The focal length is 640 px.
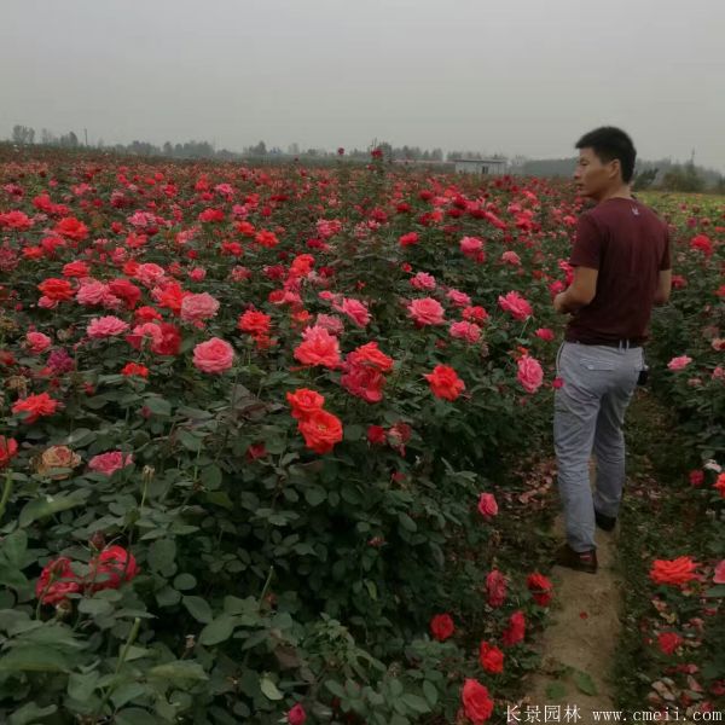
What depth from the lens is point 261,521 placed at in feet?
5.49

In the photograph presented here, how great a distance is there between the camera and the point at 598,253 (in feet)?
7.93

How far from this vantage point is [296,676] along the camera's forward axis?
4.36ft

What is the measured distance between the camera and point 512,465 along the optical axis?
12.4ft

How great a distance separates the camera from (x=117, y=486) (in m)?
1.48

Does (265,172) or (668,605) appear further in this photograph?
(265,172)

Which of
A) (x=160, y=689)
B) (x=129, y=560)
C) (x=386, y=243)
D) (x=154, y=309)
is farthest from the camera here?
(x=386, y=243)

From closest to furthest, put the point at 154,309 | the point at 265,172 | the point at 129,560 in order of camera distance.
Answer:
1. the point at 129,560
2. the point at 154,309
3. the point at 265,172

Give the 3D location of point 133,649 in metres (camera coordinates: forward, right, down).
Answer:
(1.02, -0.37, 0.46)

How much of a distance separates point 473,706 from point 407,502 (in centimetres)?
56

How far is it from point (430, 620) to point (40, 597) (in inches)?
58.5

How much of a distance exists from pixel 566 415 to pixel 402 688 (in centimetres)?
160

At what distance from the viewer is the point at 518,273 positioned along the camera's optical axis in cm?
429

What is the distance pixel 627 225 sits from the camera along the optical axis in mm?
2432

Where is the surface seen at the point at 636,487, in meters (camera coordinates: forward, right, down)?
(3.71, 1.60, 0.73)

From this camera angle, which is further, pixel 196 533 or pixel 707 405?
pixel 707 405

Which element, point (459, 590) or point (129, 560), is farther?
point (459, 590)

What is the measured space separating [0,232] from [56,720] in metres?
3.23

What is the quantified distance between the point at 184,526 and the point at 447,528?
4.84ft

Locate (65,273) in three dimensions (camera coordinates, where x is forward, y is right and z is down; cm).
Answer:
(235, -110, -33)

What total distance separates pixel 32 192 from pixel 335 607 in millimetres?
5304

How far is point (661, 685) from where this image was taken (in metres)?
2.28

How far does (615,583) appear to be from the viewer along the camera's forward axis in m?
2.81
